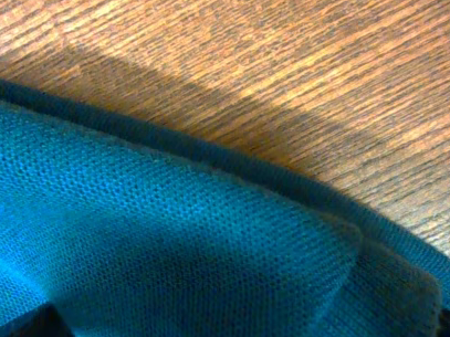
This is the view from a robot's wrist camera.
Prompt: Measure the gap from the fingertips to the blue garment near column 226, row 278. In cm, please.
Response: 2.4 cm from the fingertips.

